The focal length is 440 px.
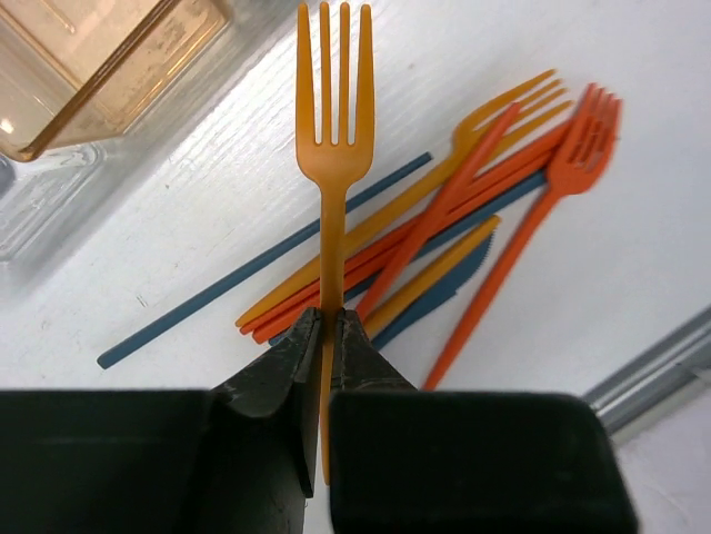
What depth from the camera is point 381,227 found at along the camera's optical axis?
0.200 meters

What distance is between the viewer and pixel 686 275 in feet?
0.735

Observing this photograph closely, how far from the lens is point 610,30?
0.597 feet

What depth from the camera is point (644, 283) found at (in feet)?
0.735

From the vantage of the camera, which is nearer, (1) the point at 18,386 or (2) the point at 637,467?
(1) the point at 18,386

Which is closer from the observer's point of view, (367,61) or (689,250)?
(367,61)

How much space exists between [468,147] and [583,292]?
0.099 metres

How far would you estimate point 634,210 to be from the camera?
21.0 cm

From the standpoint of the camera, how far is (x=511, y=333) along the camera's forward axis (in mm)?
228

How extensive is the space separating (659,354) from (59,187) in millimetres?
315

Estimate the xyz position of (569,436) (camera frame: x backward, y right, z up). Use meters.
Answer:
(-0.032, 0.016, -0.012)

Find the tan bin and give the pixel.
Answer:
(100, 56)

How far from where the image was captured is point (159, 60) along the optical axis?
0.146m

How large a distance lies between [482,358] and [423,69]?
0.146m

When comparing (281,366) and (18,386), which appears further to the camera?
(18,386)

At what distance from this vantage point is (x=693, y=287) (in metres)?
0.227

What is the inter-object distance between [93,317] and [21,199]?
0.061 meters

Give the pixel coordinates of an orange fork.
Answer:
[331, 122]

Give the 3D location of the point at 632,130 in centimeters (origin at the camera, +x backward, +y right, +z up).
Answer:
(-19.7, 13.0, 6.4)
